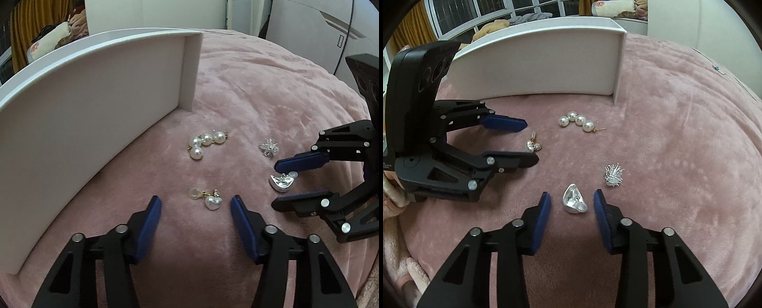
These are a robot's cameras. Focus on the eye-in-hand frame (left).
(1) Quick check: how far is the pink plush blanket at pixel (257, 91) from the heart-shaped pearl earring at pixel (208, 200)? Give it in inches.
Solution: About 7.6 inches
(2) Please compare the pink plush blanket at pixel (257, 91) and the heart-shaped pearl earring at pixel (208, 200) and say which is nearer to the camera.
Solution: The heart-shaped pearl earring
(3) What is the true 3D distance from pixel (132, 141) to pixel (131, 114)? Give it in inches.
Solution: About 1.3 inches
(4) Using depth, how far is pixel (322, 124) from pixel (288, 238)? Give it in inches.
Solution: About 8.5 inches
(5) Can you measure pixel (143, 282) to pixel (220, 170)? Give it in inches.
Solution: About 4.2 inches
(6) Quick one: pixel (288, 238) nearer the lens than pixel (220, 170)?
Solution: Yes
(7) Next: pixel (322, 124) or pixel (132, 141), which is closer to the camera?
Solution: Pixel (132, 141)
